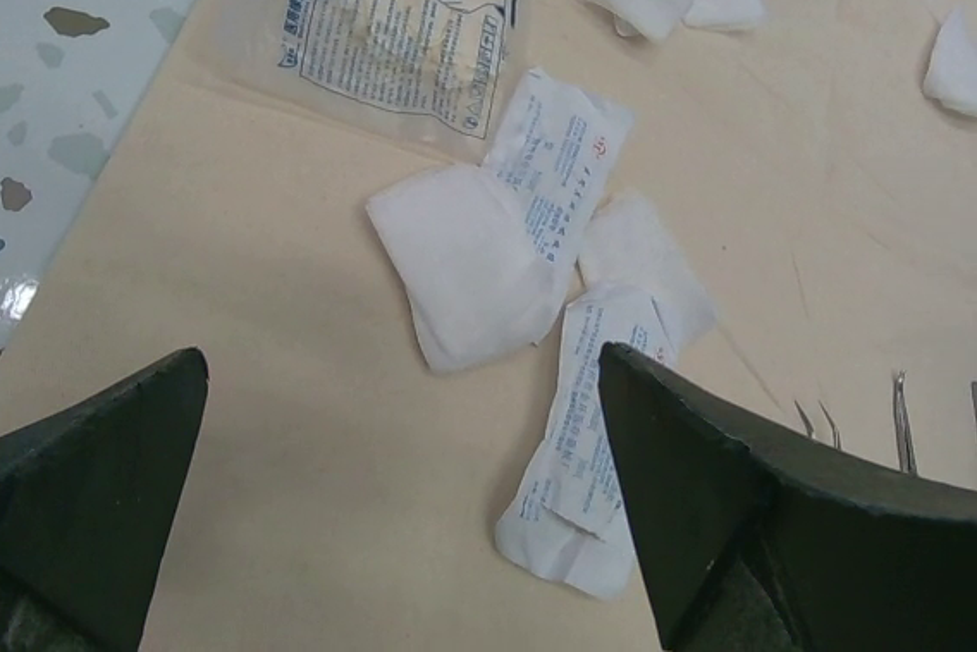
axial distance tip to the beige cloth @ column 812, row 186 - 6 in
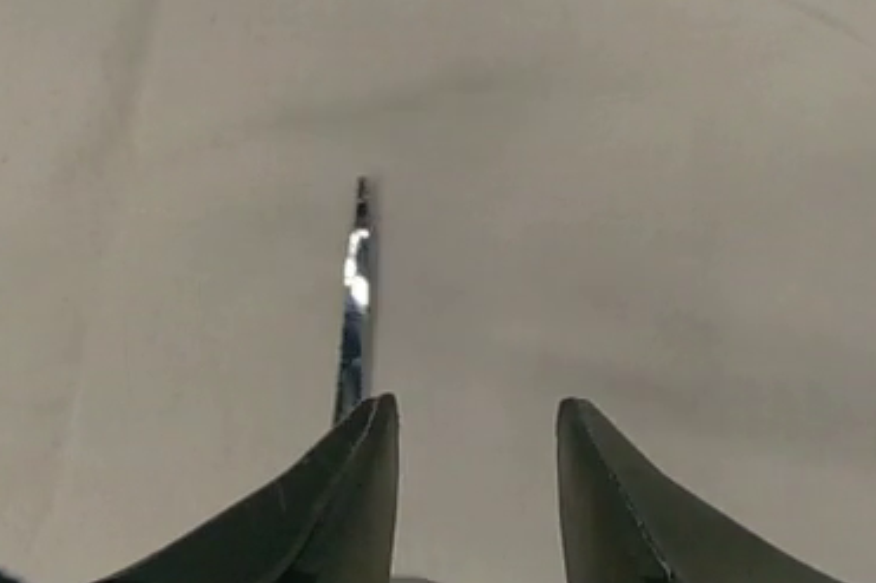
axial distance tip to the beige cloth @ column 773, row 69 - 3 in
